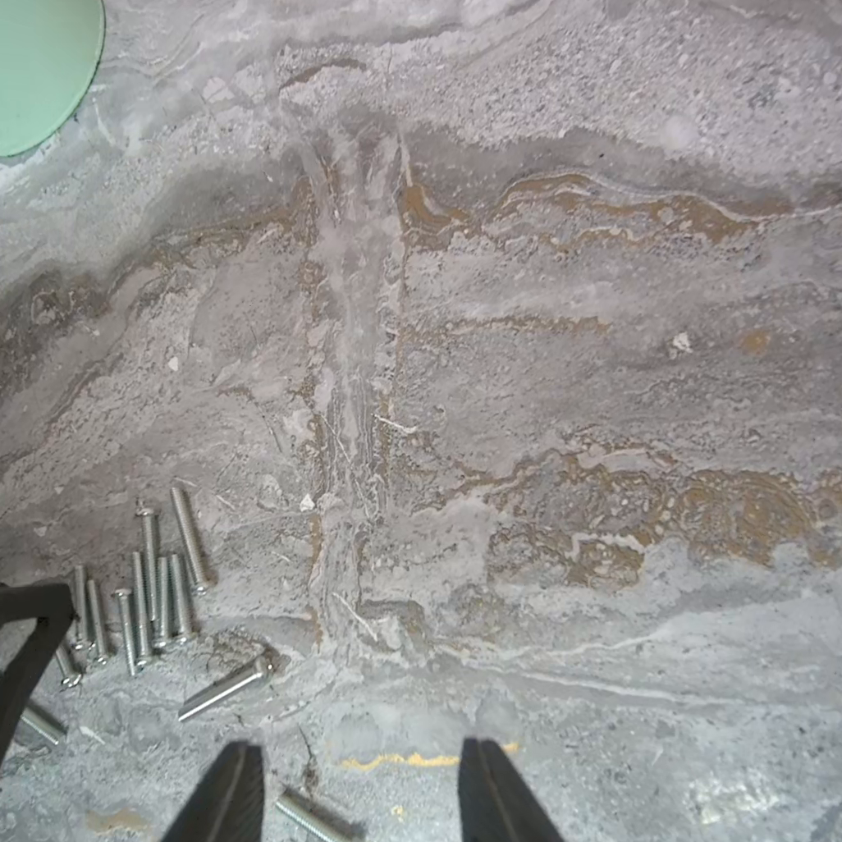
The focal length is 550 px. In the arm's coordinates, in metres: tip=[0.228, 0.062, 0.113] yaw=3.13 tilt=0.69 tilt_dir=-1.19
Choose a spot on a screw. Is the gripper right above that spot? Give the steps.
Screw: pixel (345, 839)
Where the gripper would land: (462, 661)
Offset right in the picture ~ -0.043 m
Offset up in the picture ~ -0.061 m
Picture right, in the arm's axes = (cos(yaw), sin(yaw)) = (cos(3.13), sin(3.13)) = (-1.000, 0.012)
Picture up, in the arm's axes = (-sin(yaw), cos(yaw)) = (-0.012, -1.000)
Move = offset right * picture right + offset up * picture up = -0.043 * (-1.000, 0.012) + (-0.061) * (-0.012, -1.000) = (0.044, 0.060) m
Goal = tip + move = (0.228, 0.062) + (0.044, 0.060) = (0.272, 0.122) m
Distance to move = sqrt(0.044**2 + 0.060**2) = 0.074 m
Lined up (within 0.02 m)? 0.074 >= 0.02, so no
